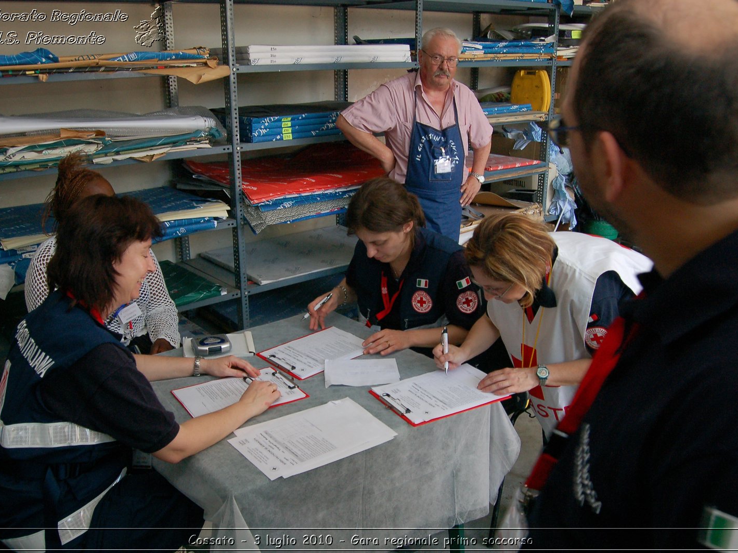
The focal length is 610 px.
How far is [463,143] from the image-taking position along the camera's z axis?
3.43 meters

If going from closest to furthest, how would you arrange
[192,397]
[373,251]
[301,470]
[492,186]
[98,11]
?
[301,470] → [192,397] → [373,251] → [98,11] → [492,186]

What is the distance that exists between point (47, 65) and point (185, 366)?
1.36m

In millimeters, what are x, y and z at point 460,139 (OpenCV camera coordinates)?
(507, -759, 3399)

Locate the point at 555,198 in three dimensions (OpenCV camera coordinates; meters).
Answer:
(1.39, -0.58, 4.58)

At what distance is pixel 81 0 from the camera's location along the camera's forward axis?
286 cm

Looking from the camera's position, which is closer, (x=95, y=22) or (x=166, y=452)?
(x=166, y=452)

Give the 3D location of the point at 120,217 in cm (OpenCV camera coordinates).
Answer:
(-61, -14, 149)

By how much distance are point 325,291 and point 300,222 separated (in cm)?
61

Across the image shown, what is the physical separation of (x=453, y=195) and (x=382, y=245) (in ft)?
4.16

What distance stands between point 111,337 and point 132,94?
215cm

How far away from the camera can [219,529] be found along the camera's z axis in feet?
4.44

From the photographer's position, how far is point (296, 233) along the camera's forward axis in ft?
12.9

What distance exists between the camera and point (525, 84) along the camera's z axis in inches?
174

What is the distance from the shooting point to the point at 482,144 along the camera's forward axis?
3622 millimetres

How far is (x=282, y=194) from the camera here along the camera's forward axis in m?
3.01

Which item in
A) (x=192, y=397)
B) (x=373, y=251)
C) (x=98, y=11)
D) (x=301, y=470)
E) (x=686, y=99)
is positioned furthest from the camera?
(x=98, y=11)

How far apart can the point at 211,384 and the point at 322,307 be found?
0.62 metres

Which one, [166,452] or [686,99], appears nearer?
[686,99]

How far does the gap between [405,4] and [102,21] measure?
1781 millimetres

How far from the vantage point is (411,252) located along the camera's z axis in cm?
232

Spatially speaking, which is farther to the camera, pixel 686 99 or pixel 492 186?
pixel 492 186

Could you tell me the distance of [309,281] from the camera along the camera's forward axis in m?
3.83
